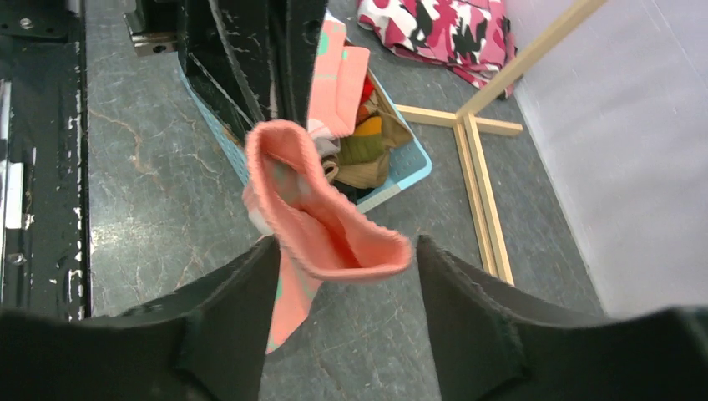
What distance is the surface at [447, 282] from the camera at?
About 4.2 inches.

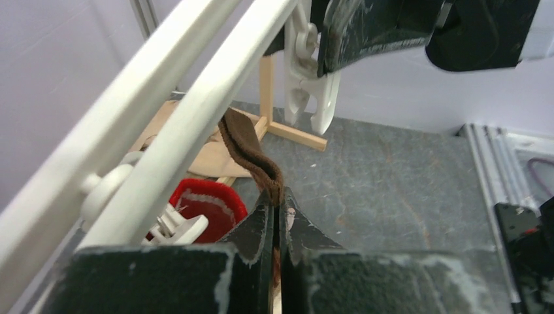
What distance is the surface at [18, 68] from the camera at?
About 14.6 inches.

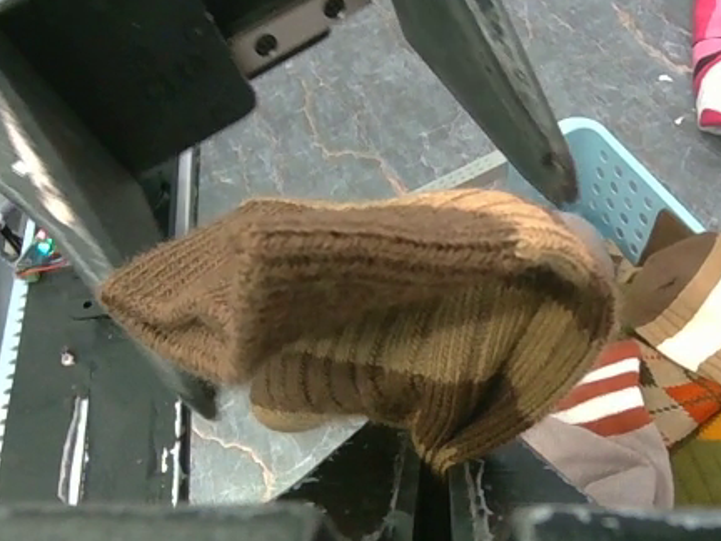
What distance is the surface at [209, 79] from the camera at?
About 7.0 inches.

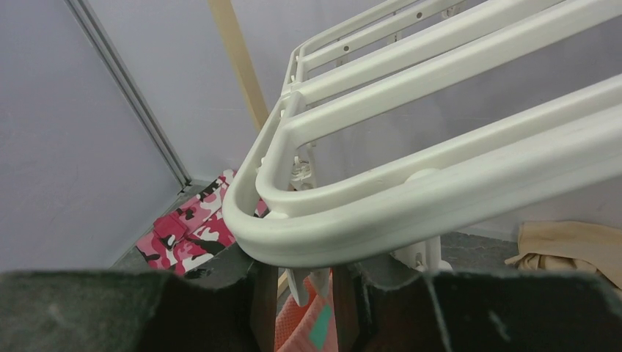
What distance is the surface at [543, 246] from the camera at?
About 19.7 inches.

